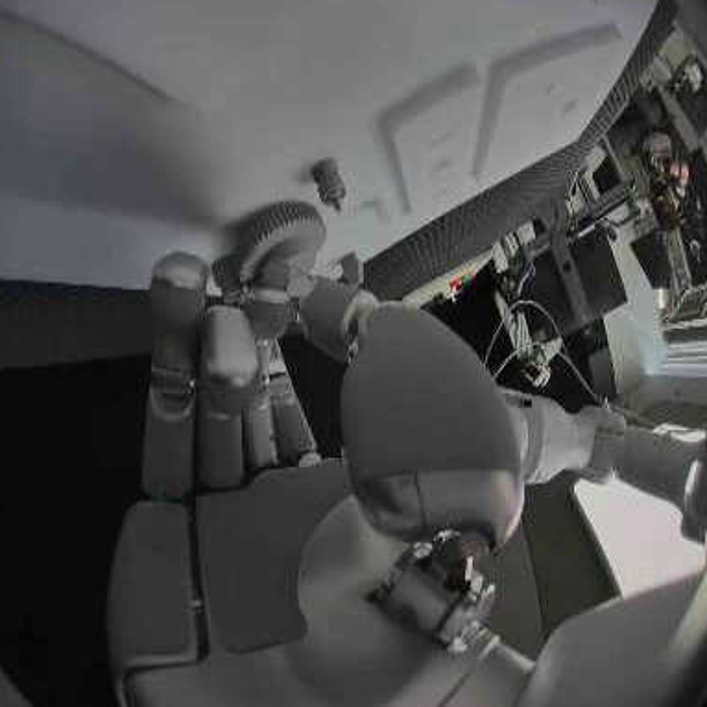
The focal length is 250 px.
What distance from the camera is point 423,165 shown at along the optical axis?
13.2 centimetres

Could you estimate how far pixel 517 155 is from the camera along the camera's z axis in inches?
6.68

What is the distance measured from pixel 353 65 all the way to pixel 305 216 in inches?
2.74

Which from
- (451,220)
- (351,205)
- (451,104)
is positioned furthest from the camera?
(451,220)

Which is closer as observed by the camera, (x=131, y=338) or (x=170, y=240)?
(x=170, y=240)

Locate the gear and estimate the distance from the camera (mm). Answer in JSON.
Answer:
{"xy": [275, 229], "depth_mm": 116}

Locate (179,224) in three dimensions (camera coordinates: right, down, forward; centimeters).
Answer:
(-8.3, -4.9, 9.4)

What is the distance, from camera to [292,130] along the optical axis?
8.0cm

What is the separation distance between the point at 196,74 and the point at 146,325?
0.19 metres

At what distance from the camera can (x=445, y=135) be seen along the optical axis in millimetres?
113

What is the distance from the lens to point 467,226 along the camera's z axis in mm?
326

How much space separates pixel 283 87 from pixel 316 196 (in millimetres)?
68

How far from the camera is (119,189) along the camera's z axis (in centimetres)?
5.7

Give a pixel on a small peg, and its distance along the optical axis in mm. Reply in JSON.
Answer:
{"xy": [329, 181], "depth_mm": 105}

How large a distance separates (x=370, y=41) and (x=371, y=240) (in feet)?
0.56

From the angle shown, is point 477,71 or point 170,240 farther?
point 170,240

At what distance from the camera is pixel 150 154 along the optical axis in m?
0.06

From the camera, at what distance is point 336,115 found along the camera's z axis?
0.08 meters

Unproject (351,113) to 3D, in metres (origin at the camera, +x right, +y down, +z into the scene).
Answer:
(0.002, -0.080, 0.084)
